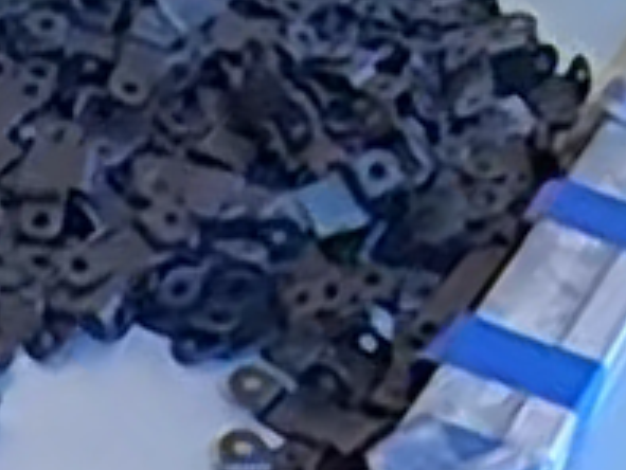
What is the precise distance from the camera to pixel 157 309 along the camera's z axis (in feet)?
1.441

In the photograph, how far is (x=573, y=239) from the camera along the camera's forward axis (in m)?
0.454

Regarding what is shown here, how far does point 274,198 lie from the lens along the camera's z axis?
1.517 ft

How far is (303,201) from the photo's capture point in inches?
18.27

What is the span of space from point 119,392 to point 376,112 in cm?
10.6

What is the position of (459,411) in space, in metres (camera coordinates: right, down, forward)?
(0.029, 0.035, 0.409)

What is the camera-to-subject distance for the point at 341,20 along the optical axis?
0.529 m

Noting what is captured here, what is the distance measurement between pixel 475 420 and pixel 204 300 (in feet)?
0.223

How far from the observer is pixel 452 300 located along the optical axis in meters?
0.466

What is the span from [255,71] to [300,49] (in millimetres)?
19

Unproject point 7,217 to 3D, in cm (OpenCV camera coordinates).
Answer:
(-6.8, -0.4, 45.1)

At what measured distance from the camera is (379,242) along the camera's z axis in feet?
1.519

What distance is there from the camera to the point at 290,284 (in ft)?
1.481

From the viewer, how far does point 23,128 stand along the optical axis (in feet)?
1.552

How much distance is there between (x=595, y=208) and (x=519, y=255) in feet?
0.086

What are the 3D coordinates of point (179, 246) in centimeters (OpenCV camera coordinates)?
(-2.9, 0.2, 44.7)

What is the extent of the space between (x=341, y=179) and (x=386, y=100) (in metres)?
0.038
